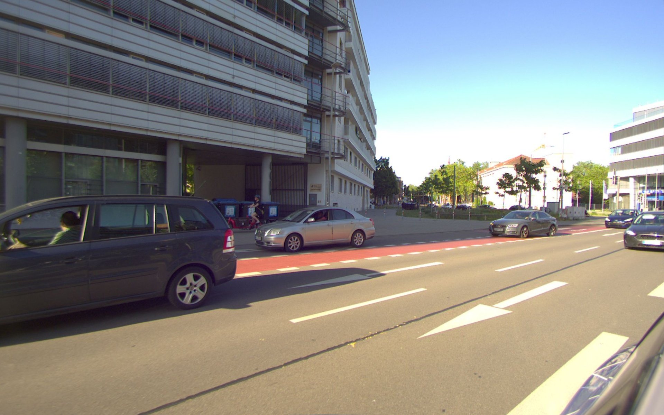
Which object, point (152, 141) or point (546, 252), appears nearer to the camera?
point (546, 252)

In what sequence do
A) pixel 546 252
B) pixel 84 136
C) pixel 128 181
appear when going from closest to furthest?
pixel 546 252
pixel 84 136
pixel 128 181

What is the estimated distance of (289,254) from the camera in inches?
407

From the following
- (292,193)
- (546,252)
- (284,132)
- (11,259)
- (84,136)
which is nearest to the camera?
(11,259)

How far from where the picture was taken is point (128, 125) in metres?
15.4

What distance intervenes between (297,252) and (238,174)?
20.2 meters

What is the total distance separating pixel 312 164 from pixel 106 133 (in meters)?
14.8

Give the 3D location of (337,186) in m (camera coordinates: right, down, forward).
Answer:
(0.91, -1.51, 31.73)

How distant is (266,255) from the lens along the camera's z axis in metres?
10.2

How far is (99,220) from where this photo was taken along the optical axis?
434 centimetres

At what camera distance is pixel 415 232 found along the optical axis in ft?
64.4

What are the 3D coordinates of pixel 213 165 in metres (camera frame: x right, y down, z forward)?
(-10.13, -3.23, 30.39)

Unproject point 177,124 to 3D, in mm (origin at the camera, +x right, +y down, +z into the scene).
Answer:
(-7461, -3767, 17036)

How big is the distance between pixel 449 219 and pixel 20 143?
28.2 meters

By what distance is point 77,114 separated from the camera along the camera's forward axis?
14085 millimetres

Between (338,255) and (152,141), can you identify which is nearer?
(338,255)

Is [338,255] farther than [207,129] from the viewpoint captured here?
No

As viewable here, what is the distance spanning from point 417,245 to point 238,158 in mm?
16720

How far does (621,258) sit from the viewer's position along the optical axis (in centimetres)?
1014

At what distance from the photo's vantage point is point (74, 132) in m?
15.1

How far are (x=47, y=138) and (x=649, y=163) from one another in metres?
101

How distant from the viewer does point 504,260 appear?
9537 millimetres

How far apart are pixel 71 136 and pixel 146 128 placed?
9.70ft
